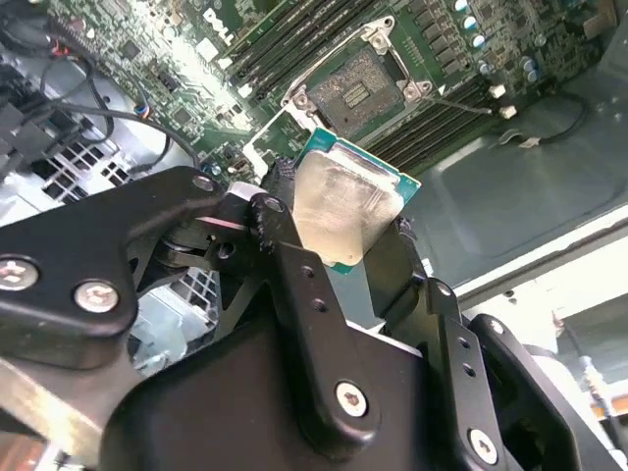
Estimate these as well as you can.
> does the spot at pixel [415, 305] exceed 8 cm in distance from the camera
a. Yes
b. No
a
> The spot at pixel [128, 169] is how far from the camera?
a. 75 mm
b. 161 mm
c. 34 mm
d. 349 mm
d
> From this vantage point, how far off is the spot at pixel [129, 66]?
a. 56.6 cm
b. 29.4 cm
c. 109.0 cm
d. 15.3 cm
b
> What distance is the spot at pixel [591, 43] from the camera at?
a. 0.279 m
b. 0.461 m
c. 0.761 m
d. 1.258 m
a
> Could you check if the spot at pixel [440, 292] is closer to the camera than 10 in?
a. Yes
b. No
a
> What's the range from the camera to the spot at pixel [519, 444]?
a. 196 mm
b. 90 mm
b
